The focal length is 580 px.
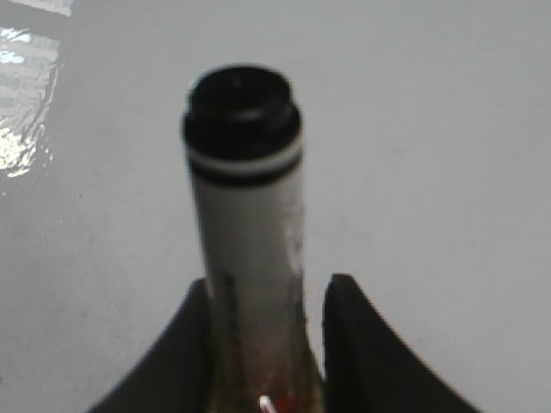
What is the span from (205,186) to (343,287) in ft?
0.139

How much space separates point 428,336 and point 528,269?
0.046 m

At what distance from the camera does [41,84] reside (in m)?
0.430

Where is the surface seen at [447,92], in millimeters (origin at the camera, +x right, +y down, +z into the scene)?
(86, -57, 291)

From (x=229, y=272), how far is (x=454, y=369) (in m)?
0.157

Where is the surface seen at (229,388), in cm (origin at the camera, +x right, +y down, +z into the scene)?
(-0.7, 2.8, 9.5)

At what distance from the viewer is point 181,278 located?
0.275 metres

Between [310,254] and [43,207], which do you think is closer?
[310,254]

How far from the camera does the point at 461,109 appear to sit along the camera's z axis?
0.924 feet

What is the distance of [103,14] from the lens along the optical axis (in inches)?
18.44

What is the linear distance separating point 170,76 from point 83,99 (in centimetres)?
6.6

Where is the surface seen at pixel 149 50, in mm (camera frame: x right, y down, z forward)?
(-90, -111, 411)

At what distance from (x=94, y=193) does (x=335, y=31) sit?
17.3 centimetres

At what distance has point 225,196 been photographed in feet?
0.233

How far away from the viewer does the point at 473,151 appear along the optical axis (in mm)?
265

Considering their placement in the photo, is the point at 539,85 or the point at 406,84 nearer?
the point at 539,85

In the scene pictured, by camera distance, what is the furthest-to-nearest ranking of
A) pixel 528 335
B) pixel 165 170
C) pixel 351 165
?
1. pixel 165 170
2. pixel 351 165
3. pixel 528 335

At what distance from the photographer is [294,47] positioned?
1.168 ft

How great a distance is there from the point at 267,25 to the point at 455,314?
236 mm

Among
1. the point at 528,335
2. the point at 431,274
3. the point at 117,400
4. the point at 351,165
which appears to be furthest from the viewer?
the point at 351,165

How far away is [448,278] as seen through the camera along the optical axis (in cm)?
23.3

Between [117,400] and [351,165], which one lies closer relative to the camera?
[117,400]

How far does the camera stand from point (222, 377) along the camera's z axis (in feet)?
0.310
